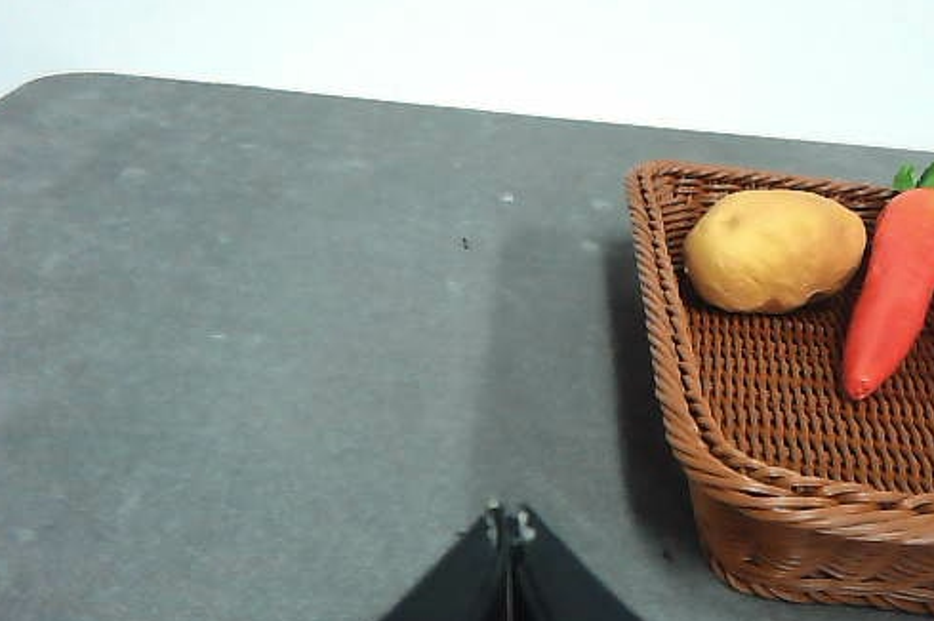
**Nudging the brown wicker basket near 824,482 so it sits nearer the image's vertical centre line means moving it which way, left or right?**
Left

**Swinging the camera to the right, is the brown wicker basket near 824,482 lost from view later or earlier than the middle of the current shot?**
Later

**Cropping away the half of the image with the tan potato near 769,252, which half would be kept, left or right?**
Left

